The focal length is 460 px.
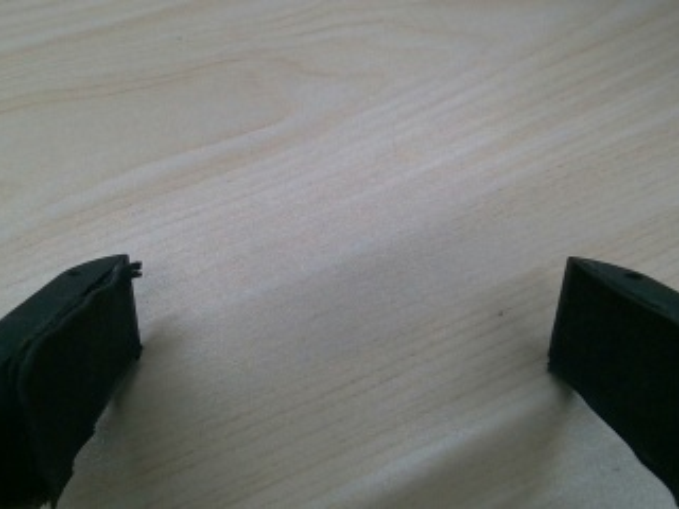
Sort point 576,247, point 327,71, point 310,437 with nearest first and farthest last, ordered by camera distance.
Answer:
point 310,437
point 576,247
point 327,71

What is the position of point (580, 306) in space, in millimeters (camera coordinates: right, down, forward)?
(41, 9, 82)

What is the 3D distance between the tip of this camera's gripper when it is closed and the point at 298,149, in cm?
4.0

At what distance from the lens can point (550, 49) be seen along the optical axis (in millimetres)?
148

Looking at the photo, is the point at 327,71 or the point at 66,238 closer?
the point at 66,238

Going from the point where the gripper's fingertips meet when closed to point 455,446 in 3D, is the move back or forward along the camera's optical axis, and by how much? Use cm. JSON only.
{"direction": "back", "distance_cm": 2.0}

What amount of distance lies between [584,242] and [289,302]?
0.241 ft

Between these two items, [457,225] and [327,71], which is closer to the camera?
[457,225]

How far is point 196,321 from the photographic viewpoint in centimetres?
10.2

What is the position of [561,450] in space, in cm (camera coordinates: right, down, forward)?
(4.4, 3.9, 9.5)

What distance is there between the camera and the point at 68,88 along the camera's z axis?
13.0cm

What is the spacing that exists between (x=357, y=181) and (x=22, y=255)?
8.5 centimetres

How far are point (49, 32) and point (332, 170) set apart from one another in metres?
0.105

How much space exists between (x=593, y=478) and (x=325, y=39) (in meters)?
0.134

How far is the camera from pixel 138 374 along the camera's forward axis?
3.79 inches

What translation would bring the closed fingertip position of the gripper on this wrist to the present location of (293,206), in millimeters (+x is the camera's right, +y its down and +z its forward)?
(-12, -20, 3)

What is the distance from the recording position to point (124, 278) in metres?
0.081

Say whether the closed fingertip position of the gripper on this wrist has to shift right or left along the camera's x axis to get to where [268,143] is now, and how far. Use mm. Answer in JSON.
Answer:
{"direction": "left", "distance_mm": 20}

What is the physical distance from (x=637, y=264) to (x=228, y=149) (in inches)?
4.19

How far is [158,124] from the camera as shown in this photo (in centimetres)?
12.6

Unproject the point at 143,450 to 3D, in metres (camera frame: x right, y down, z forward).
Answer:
(-0.040, 0.040, 0.089)

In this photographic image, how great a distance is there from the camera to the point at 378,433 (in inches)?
3.71

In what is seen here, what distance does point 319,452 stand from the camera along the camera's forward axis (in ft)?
0.301

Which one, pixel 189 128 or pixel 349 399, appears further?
pixel 189 128

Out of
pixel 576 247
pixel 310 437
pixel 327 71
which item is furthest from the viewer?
pixel 327 71

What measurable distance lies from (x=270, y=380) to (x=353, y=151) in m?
0.064

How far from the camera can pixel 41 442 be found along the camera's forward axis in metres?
0.057
